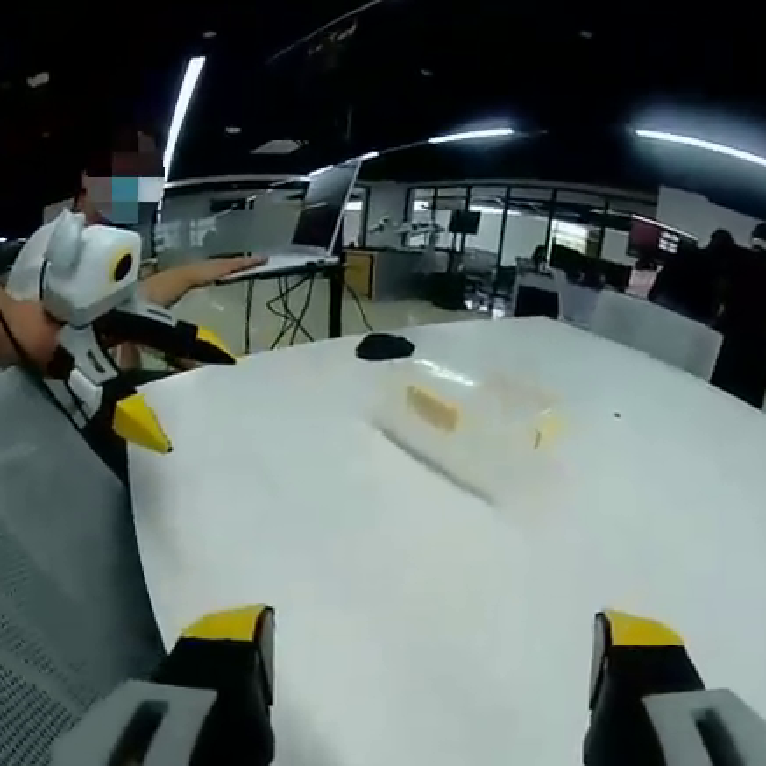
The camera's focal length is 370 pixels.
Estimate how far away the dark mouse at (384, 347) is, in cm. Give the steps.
True size ≈ 10.1 cm
Edges: (356, 347), (414, 347)
Size in pixels = 414 − 356 = 58 px
Distance from the camera = focal length × true size ÷ size in pixels = 370 × 10.1 ÷ 58 = 64.4 cm
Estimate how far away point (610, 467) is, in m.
0.387
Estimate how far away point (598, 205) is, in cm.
430.0
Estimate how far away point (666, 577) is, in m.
0.245
